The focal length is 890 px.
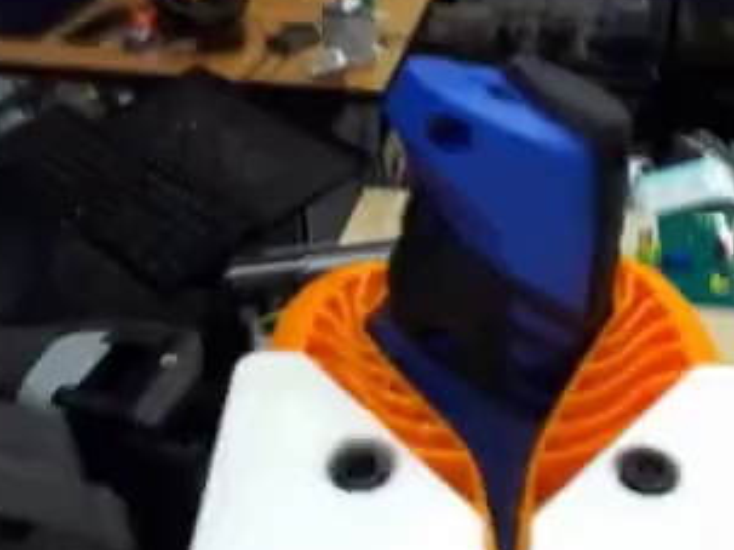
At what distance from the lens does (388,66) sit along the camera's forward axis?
64.69 inches

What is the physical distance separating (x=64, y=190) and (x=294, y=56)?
0.666 metres

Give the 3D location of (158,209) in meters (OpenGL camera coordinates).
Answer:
(-0.240, 0.078, -1.072)

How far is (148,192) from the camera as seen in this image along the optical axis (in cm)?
110.5

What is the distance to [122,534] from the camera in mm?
565

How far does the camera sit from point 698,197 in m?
1.032

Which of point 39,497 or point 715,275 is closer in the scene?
point 39,497

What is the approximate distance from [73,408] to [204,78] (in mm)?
933

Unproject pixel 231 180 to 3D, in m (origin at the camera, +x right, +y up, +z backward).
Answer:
(-0.164, 0.118, -1.116)

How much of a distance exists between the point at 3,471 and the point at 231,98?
0.817 meters

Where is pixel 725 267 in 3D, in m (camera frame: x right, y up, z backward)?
(0.373, 0.007, -0.885)

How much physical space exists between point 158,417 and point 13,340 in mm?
119

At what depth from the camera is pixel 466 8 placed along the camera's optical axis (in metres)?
3.020

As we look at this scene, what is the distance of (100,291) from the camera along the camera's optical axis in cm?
170.0

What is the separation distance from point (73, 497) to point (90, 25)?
56.76 inches

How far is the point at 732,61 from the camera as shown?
242.6 centimetres

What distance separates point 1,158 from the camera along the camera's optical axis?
48.13 inches

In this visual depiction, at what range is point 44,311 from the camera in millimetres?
1618

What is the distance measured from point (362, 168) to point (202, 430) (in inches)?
25.87
